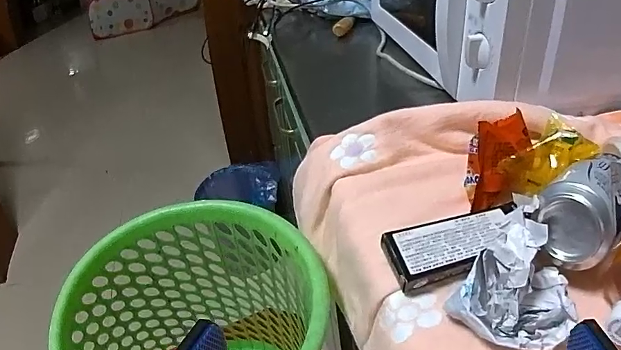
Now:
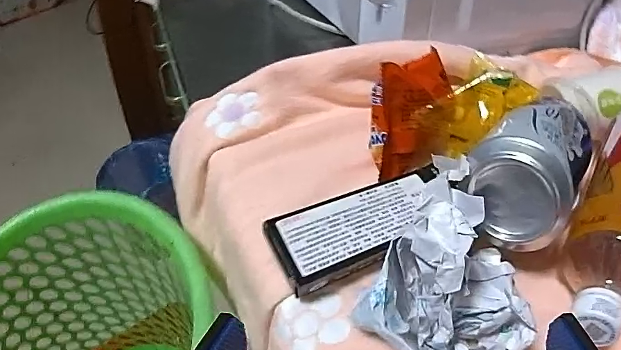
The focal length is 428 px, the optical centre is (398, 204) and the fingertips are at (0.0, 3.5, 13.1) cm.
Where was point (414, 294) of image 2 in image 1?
[492, 293]
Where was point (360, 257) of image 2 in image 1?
[454, 266]
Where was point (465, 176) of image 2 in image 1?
[535, 209]
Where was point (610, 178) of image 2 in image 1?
out of view
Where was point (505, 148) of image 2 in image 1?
[566, 190]
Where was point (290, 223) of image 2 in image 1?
[403, 236]
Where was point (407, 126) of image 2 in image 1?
[495, 170]
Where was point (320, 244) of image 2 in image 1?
[425, 253]
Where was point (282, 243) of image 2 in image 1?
[396, 250]
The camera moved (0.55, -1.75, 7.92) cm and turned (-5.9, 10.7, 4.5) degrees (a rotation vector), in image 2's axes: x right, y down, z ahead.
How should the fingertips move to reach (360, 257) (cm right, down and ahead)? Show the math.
In image 1: (454, 266)
Lens distortion: small
Without the rotation = (454, 266) rotated by (5.9, -10.7, -4.5) degrees = (376, 220)
Shift in y = 220 - 257 = -37 px
Pixels from centre = 220 - 204 = 16 px
Depth = (focal length * move down - pixels from centre * move ahead) / shift = (428 * (-1.75) - 16 * 7.92) / (-37) = (-749 - 126.72) / (-37) = -875.72 / (-37) = 23.7 cm
Right of the camera = (x - centre x) * depth / focal length = (360 - 398) * 23.7 / 428 = -2.1 cm
Down from the camera = (y - centre y) * depth / focal length = (257 - 204) * 23.7 / 428 = 2.9 cm
From the fingertips = (right, down, depth) - fingertips = (-2.1, 2.9, 23.7) - (0.0, 3.5, 13.1) = (-2.1, -0.6, 10.6) cm
Would the fingertips close on that exact spot? no
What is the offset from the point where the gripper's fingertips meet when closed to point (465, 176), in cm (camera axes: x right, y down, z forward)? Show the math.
In image 1: (535, 209)
Lens distortion: small
Without the rotation = (535, 209) rotated by (5.9, -10.7, -4.5) degrees = (450, 158)
Shift in y = 158 - 176 = -18 px
Pixels from centre = 158 - 204 = -46 px
Depth = (focal length * move down - pixels from centre * move ahead) / shift = (428 * (-1.75) - (-46) * 7.92) / (-18) = (-749 - (-364.32)) / (-18) = -384.68 / (-18) = 21.4 cm
Right of the camera = (x - centre x) * depth / focal length = (465 - 398) * 21.4 / 428 = 3.4 cm
Down from the camera = (y - centre y) * depth / focal length = (176 - 204) * 21.4 / 428 = -1.4 cm
From the fingertips = (right, down, depth) - fingertips = (3.4, -1.4, 21.4) - (0.0, 3.5, 13.1) = (3.4, -4.9, 8.3) cm
Would the fingertips close on that exact spot? no
